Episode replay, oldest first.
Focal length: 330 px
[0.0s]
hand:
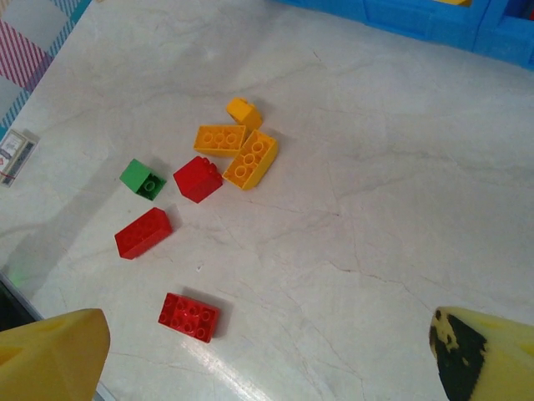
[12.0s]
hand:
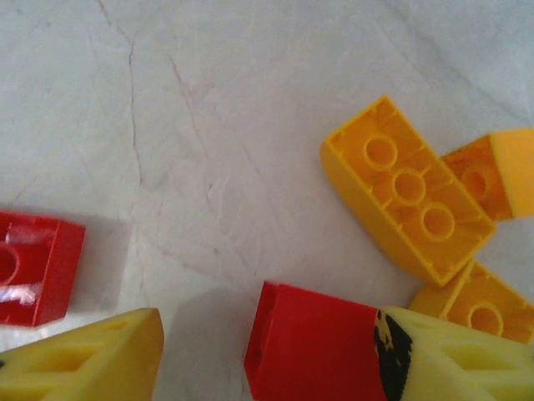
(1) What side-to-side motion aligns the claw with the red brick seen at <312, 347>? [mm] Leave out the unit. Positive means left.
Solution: -12
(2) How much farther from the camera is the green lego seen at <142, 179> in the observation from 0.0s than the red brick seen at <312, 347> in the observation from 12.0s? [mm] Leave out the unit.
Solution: 300
